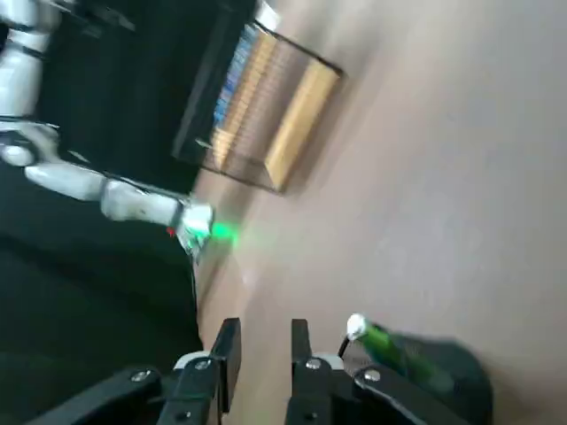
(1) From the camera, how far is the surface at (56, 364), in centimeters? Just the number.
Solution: 82.3
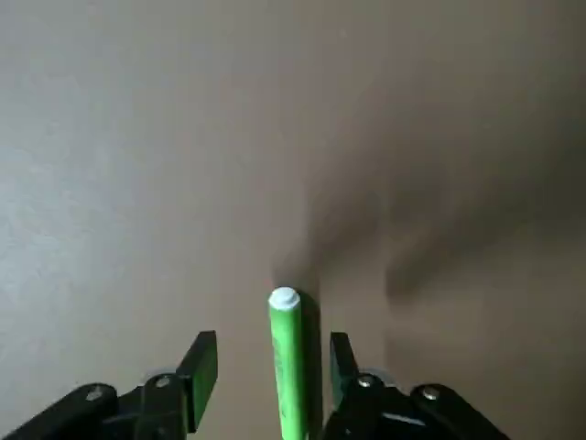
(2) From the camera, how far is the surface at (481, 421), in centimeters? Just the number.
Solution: 8.8
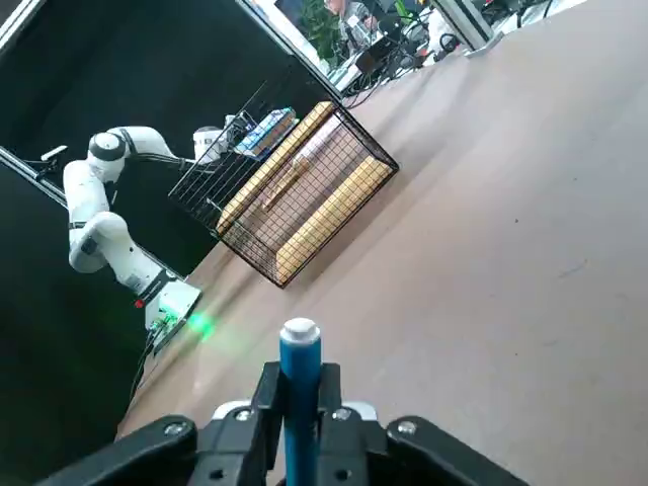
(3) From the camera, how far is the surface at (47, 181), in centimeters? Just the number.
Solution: 157.2
